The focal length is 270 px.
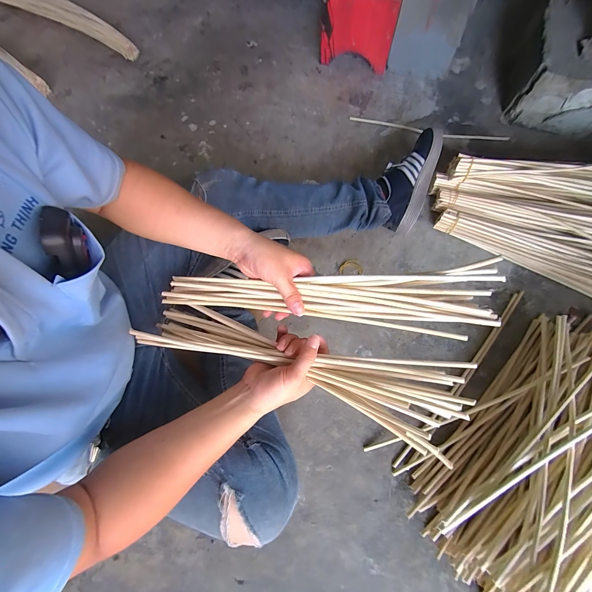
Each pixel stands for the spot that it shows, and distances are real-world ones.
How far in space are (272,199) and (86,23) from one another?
43.38 inches

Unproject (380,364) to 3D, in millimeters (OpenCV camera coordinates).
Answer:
(112, 91, 354)

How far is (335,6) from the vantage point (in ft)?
2.453

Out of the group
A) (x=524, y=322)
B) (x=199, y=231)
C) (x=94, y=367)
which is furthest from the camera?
(x=524, y=322)

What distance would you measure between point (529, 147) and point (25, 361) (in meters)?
1.162

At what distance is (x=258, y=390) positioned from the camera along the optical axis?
1.147 ft

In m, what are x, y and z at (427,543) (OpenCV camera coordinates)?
(0.220, 0.417, 0.451)

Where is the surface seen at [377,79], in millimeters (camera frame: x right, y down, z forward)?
(262, -697, 862)

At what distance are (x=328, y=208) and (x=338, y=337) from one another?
28.5cm

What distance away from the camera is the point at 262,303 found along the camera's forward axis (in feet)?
1.296

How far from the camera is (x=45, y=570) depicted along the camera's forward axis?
0.684 ft

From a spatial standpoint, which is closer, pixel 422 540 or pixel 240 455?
pixel 240 455

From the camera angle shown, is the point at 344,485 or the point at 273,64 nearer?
the point at 344,485

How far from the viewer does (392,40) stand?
785mm

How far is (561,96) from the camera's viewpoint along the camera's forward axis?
0.680m

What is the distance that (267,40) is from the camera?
94.9cm

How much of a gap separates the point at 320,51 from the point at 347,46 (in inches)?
3.60

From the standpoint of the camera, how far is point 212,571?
0.448 metres

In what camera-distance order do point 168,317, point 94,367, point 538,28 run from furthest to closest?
point 538,28 → point 168,317 → point 94,367

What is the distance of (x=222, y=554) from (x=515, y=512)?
1.544ft

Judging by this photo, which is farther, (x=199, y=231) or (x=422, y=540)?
(x=422, y=540)

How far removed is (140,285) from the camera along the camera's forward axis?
1.476ft

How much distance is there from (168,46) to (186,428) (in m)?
1.265
